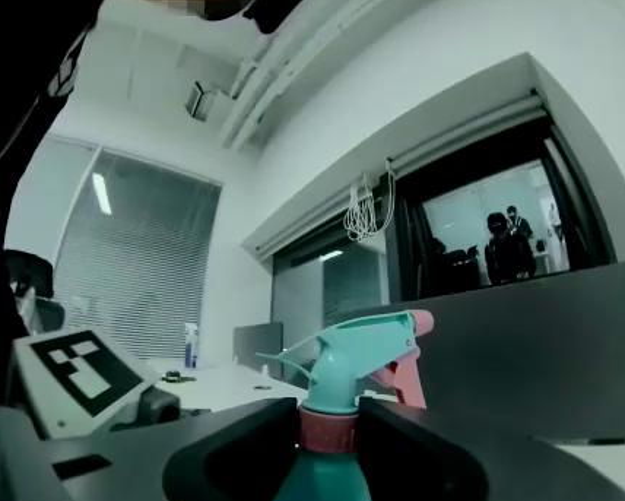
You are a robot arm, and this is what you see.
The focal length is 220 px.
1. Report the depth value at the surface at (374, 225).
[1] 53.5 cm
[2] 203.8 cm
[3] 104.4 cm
3
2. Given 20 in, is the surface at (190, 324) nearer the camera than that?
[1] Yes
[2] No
2
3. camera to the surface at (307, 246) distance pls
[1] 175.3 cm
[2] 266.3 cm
1
